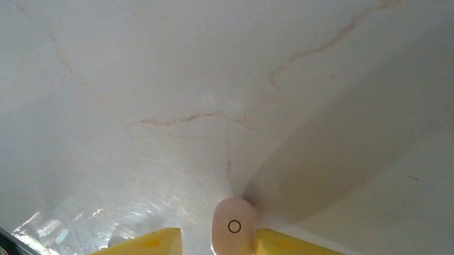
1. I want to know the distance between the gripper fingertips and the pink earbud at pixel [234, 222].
8 millimeters
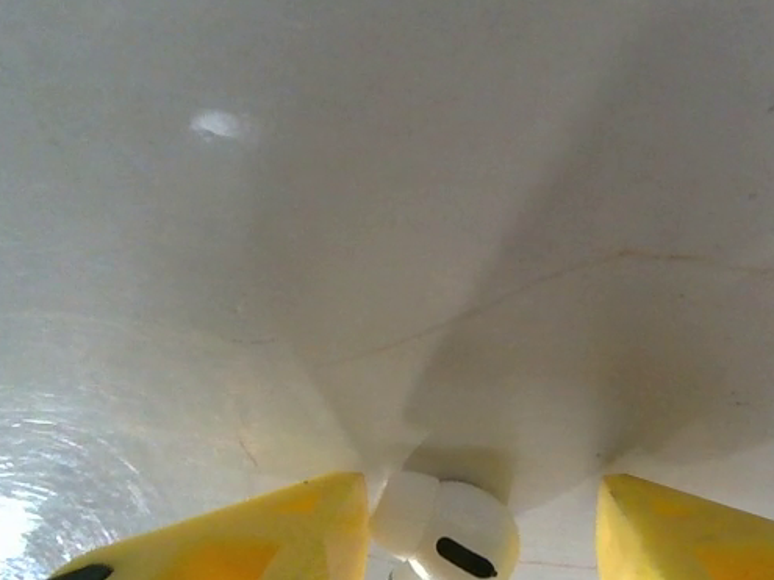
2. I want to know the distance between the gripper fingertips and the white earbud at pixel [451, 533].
9 millimeters
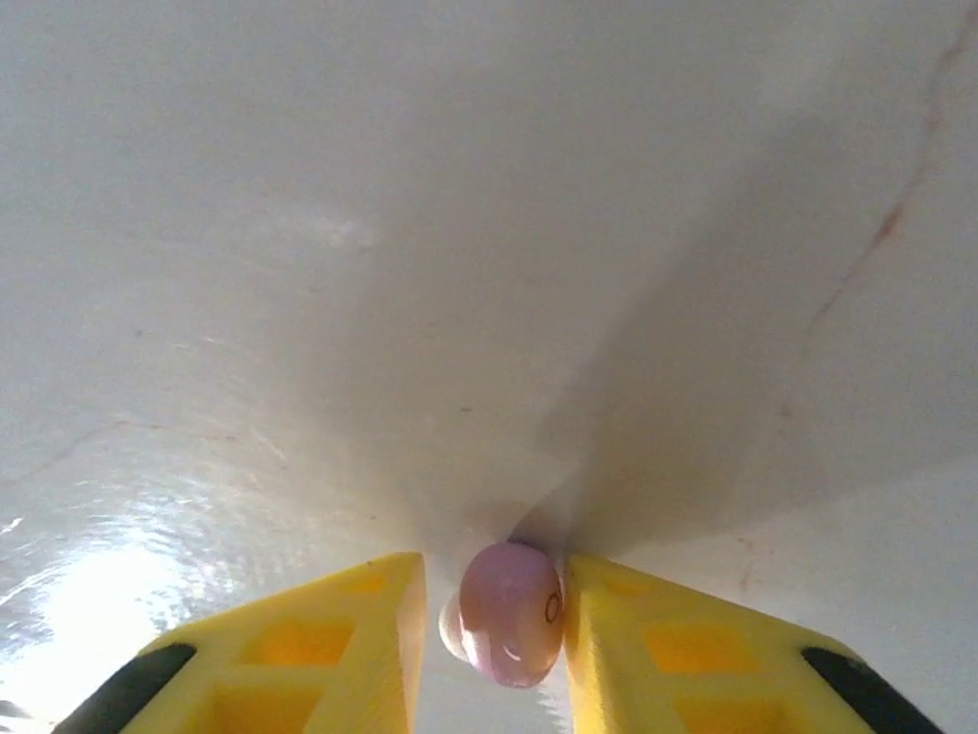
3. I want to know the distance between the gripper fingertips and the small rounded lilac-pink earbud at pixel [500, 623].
9 millimeters
